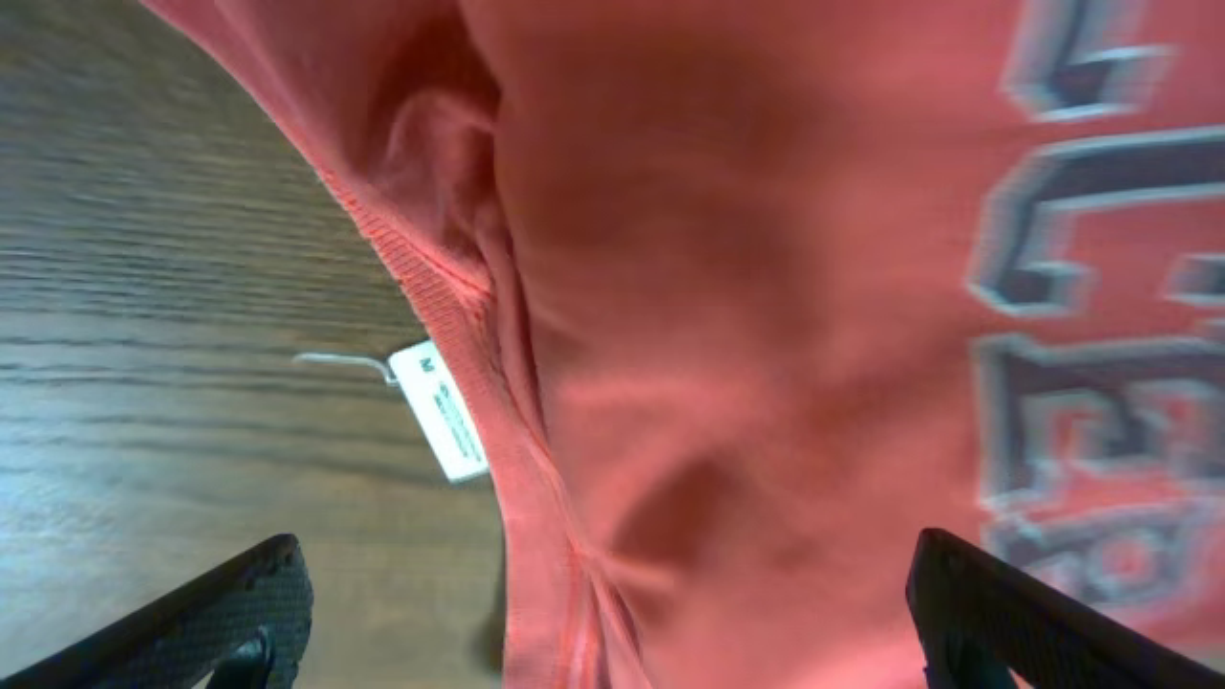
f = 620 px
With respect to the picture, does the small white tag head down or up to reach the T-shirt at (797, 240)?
Up
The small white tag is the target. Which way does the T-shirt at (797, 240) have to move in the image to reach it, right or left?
Left
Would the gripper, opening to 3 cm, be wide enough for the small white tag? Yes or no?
Yes
